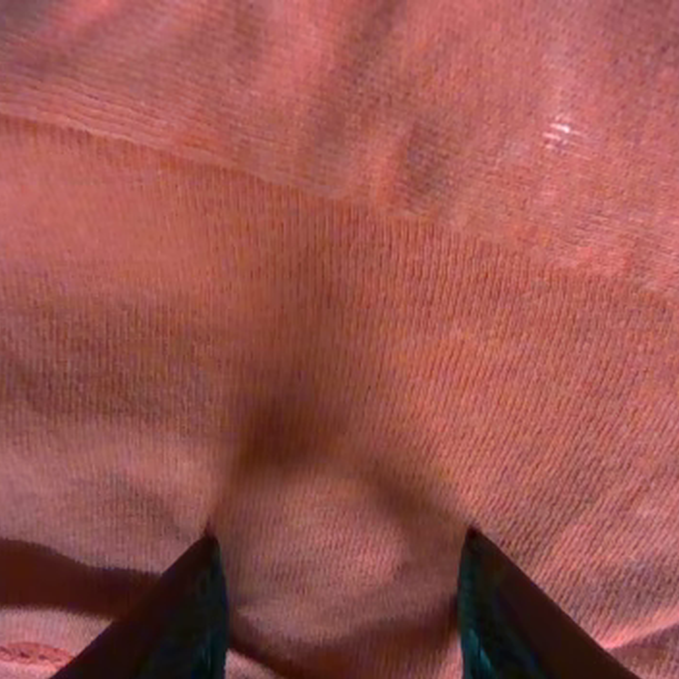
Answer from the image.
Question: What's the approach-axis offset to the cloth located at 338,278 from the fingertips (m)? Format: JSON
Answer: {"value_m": 0.015}

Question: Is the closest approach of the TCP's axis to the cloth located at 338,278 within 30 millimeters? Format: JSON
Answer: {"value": false}

